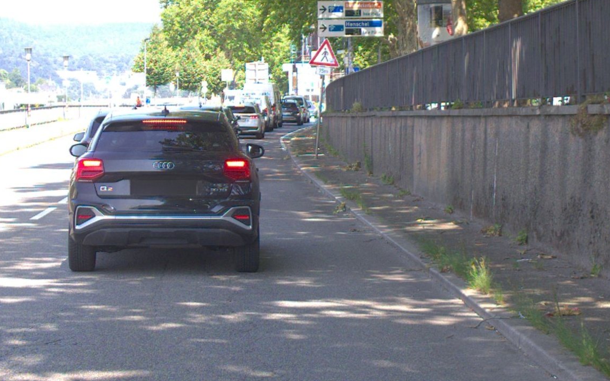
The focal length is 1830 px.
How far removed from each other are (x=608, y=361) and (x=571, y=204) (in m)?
7.66

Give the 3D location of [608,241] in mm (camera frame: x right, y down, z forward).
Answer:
(2559, 424, 15575)

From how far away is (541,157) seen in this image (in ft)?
62.7

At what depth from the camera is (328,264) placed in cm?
1804

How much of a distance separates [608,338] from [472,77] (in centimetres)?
1465

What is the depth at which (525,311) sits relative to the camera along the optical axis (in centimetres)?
1304

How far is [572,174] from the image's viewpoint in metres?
17.5

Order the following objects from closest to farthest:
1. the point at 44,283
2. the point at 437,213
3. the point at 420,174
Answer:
the point at 44,283, the point at 437,213, the point at 420,174

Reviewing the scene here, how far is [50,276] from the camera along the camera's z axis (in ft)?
54.0

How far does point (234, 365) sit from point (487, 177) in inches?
493

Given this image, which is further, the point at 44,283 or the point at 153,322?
the point at 44,283

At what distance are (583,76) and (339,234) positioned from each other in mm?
5242

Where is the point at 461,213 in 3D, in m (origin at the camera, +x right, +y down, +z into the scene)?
(2.10, 0.30, 24.71)

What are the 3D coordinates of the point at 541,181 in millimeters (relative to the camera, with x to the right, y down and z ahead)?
(2448, -96, 19117)

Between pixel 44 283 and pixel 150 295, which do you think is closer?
pixel 150 295

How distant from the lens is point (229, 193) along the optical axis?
16.4 m

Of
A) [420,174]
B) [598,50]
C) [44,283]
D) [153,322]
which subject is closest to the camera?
[153,322]

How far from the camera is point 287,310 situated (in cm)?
1393

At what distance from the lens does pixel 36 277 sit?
16.4 meters

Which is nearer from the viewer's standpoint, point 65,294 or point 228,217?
point 65,294

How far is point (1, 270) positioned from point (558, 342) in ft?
22.6

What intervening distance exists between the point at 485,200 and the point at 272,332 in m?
11.1

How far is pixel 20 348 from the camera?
11674 mm
